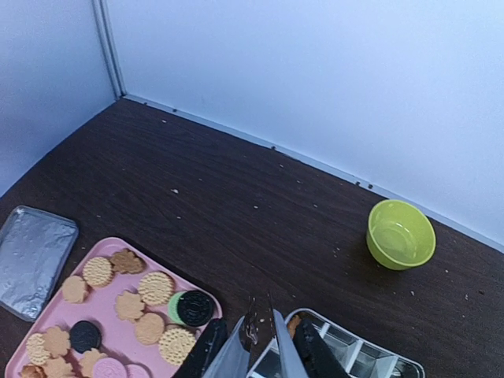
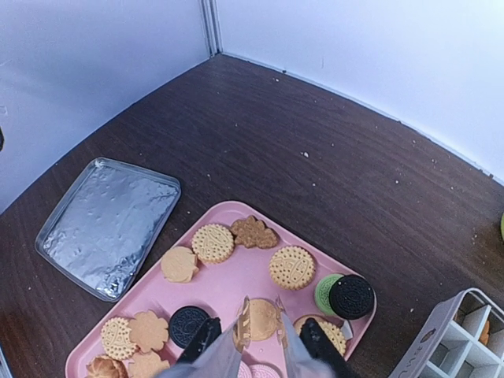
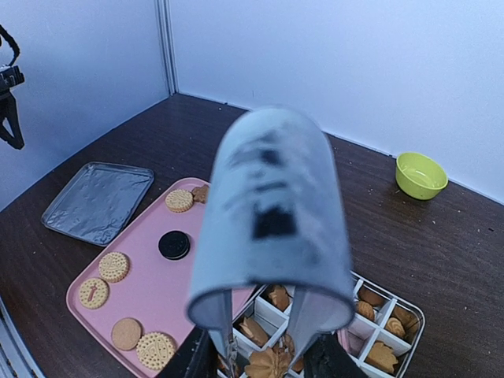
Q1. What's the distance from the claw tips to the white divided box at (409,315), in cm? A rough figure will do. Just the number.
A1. 27

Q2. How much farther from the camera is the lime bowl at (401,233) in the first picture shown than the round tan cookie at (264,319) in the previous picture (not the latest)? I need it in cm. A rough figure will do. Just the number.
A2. 14

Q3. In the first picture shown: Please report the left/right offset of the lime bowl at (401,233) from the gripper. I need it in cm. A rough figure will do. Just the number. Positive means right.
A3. 23

